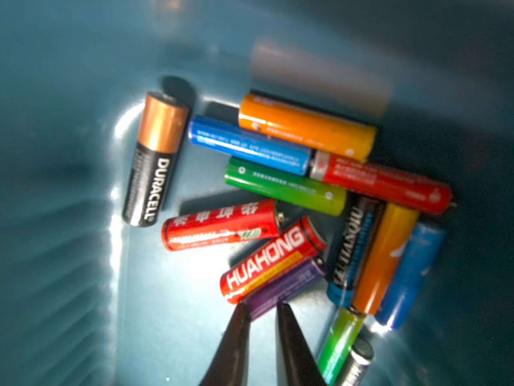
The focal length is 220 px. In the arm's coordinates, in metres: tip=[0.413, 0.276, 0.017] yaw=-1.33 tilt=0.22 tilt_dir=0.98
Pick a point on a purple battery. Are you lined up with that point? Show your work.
Purple battery: pixel (286, 284)
Where the gripper would land: (260, 305)
Error right in the picture: about 0.011 m
Error up in the picture: about 0.021 m
Picture right, in the arm's axes = (cos(yaw), sin(yaw)) = (cos(-1.33), sin(-1.33)) = (0.238, -0.971)
Picture up, in the arm's axes = (-sin(yaw), cos(yaw)) = (0.971, 0.238)
Move = error right * picture right + error up * picture up = 0.011 * (0.238, -0.971) + 0.021 * (0.971, 0.238) = (0.023, -0.006) m
Goal = tip + move = (0.413, 0.276) + (0.023, -0.006) = (0.436, 0.270) m
Length of the move = sqrt(0.023^2 + (-0.006)^2) = 0.024 m
Lined up (within 0.02 m)? 0.024 >= 0.02, so no
